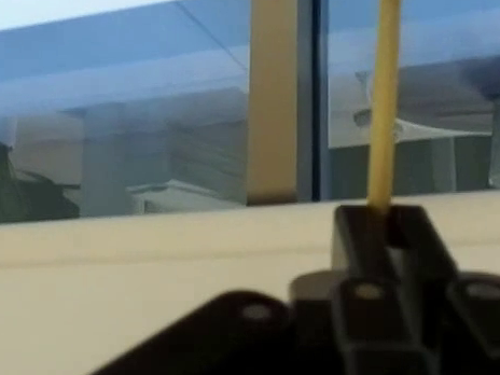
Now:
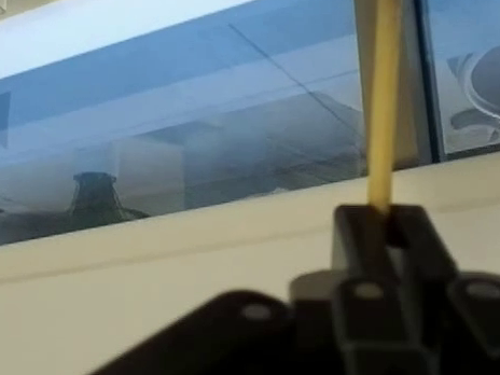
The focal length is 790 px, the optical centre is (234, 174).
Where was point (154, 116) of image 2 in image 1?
[50, 98]
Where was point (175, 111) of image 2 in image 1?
[71, 95]
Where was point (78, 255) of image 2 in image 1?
out of view
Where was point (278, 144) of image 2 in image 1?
[177, 135]
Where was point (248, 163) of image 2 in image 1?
[146, 150]
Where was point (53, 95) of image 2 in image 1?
out of view
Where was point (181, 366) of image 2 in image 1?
on the gripper
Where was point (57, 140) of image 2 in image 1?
out of view
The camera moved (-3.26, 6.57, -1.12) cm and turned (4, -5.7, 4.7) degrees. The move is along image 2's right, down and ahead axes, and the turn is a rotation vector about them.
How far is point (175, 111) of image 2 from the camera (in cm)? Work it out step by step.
Same point in image 1: (71, 95)
Lens distortion: small
With the camera's turn undone = (71, 95) rotated by (-4, 5.7, -4.7) degrees = (148, 161)
Shift in y = 161 - 111 = 50 px
Pixels from centre = 161 - 174 = -13 px
Depth = (focal length * move down - pixels from centre * move ahead) / shift = (790 * 6.57 - (-13) * (-1.12)) / 50 = (5190.3 - 14.56) / 50 = 5175.74 / 50 = 103.5 cm
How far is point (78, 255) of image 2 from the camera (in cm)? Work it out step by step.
Same point in image 1: out of view, so can't triangulate
Estimated depth ~ 77.1 cm
